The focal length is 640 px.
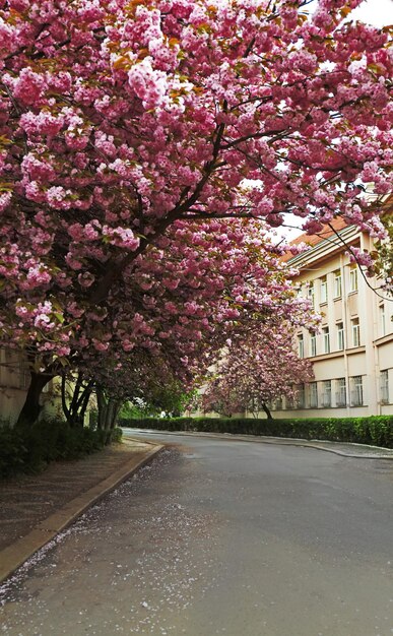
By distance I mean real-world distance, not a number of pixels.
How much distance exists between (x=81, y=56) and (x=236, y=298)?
21.0 feet

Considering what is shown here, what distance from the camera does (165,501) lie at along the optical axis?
1036 centimetres

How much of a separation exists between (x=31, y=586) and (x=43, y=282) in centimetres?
276

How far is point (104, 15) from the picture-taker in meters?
5.75

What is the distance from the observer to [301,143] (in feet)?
22.6

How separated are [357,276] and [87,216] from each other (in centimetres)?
2865

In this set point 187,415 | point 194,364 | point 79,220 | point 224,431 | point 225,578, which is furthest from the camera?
point 187,415

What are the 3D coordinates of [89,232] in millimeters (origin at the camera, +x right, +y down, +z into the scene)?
(-1157, -931, 6953)

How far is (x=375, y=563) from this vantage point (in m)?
5.83

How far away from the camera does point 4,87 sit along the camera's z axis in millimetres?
5965

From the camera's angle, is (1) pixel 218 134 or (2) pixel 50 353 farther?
(2) pixel 50 353

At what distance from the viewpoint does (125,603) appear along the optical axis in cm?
469

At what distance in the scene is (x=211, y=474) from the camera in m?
14.9

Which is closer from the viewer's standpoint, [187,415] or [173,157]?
[173,157]

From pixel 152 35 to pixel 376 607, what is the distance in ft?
15.1

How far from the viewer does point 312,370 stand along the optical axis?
39000 mm

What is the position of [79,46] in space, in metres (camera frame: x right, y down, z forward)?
(-1.13, -2.62, 6.19)

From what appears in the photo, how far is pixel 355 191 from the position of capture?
7.09 meters

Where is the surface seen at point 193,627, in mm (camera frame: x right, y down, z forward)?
(-20, 2005, 4156)

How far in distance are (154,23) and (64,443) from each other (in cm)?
1338

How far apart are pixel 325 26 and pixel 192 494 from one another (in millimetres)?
8174

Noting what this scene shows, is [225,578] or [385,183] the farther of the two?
[385,183]

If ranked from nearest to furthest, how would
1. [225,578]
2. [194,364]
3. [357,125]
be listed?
[225,578] < [357,125] < [194,364]
